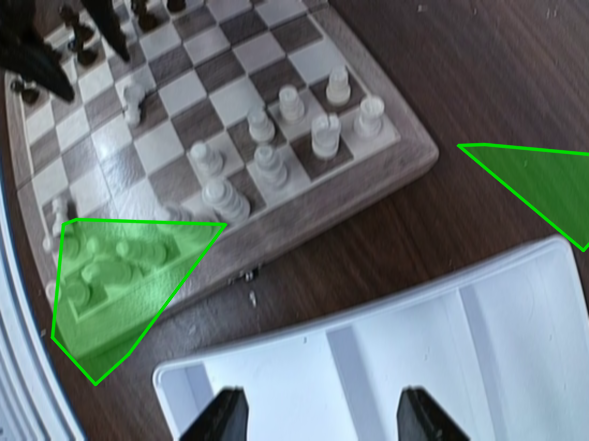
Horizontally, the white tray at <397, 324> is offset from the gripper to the right.
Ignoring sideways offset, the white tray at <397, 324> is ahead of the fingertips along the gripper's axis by 113 millimeters.
